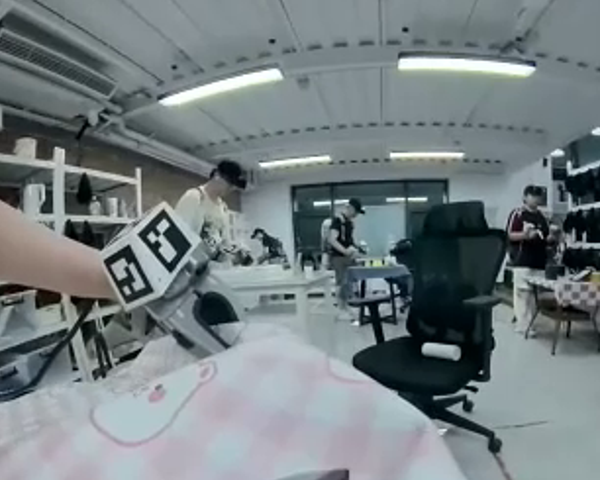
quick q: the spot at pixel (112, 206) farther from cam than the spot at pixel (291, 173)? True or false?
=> False
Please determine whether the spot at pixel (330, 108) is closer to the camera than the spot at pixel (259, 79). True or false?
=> False
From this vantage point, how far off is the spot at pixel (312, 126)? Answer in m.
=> About 4.52 meters.
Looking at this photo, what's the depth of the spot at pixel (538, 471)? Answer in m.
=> The depth is 0.67 meters.
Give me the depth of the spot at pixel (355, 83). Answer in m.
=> About 3.32 meters.
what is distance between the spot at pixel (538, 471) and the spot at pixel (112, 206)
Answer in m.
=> They're about 3.72 meters apart.
